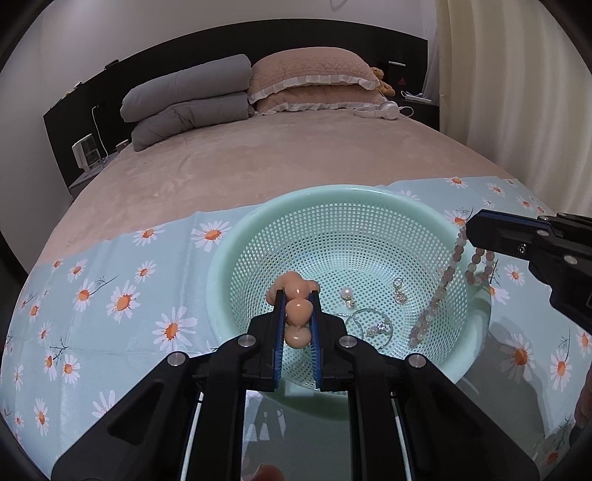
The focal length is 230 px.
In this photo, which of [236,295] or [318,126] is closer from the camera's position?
[236,295]

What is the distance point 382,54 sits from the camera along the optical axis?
111.0 centimetres

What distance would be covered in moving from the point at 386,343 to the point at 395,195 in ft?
0.464

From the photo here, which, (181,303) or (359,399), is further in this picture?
(181,303)

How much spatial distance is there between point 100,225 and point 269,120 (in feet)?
2.414

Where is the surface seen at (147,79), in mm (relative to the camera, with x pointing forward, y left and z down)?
(916, 918, -998)

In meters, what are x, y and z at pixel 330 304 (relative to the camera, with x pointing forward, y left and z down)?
(0.212, -0.034, 0.062)

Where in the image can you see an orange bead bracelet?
(298, 309)

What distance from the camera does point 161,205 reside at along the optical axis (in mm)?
391

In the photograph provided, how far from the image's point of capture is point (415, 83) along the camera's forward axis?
1.216 meters

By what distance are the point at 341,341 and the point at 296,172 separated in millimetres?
394

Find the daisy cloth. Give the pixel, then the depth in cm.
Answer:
(111, 296), 22.8 cm

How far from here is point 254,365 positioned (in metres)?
0.068

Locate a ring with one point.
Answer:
[370, 326]

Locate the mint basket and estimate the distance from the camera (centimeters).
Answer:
(237,237), 18.2 centimeters

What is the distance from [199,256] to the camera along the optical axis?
0.269 metres

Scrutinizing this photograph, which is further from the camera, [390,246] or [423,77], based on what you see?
[423,77]

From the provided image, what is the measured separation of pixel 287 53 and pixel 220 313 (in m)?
1.265

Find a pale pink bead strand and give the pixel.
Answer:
(440, 285)

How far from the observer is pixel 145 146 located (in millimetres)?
831

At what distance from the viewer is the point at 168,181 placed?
0.477 metres

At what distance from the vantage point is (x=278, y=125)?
75.9 cm
